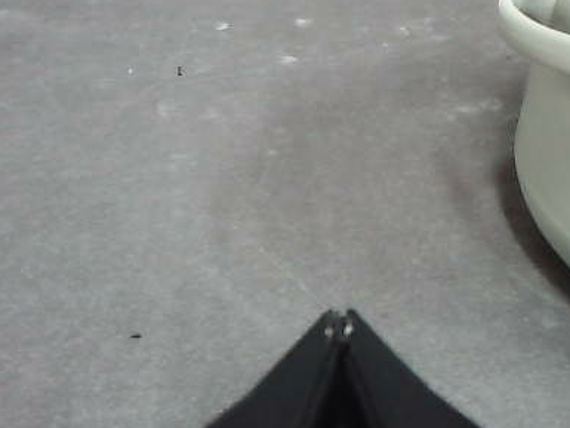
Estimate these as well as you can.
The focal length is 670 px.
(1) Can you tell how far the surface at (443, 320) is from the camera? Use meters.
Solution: 0.274 meters.
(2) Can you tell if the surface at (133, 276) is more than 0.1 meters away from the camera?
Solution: yes
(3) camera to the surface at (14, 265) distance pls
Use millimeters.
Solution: About 316 millimeters.
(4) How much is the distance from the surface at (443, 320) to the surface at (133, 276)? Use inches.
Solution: Close to 5.4 inches.
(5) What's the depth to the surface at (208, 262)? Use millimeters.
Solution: 311 millimeters or so.
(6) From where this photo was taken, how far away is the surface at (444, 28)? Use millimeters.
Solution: Around 521 millimeters.
